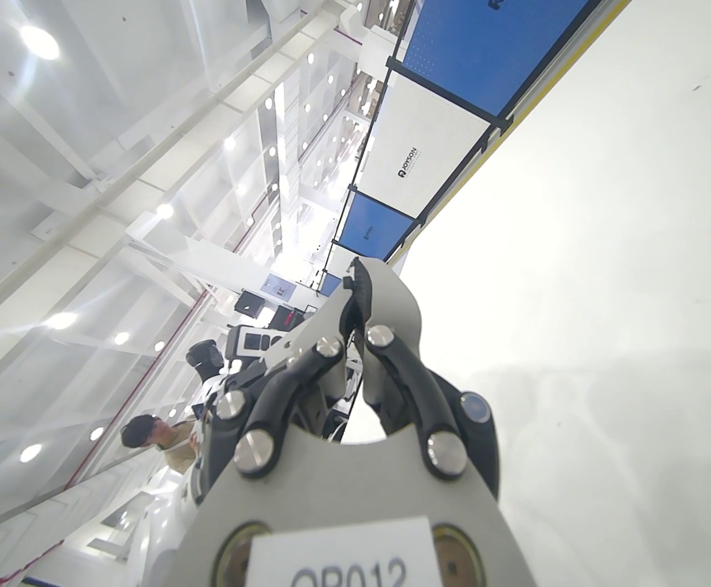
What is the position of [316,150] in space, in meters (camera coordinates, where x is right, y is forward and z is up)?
(-1.217, 5.914, 3.010)

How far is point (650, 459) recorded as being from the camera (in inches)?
4.43

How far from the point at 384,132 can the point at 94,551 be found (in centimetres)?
734.4

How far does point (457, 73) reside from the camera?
1.723 meters

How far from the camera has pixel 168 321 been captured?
466.4 cm

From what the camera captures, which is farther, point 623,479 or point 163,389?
point 163,389

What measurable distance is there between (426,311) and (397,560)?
391 mm

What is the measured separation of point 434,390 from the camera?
7.0 centimetres

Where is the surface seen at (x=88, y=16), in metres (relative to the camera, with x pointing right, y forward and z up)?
(-2.783, 2.391, 2.594)

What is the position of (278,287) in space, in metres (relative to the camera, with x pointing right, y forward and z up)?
(-1.302, 3.618, -0.161)

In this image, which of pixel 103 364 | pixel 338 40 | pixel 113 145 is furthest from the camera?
pixel 338 40

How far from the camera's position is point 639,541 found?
10.3 centimetres

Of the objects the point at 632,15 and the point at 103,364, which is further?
the point at 103,364

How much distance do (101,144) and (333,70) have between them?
472.4 cm

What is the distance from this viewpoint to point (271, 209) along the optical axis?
551.3 cm

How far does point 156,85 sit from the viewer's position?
320.3cm

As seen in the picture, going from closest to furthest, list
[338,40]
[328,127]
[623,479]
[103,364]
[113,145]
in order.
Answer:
[623,479], [113,145], [103,364], [338,40], [328,127]

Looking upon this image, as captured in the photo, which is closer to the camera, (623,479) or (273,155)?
(623,479)

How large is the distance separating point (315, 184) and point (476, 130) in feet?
15.438

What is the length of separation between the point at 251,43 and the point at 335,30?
162.2cm

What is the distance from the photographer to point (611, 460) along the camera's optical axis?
0.412 ft

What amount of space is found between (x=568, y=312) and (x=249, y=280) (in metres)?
3.858

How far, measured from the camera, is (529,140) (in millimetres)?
355
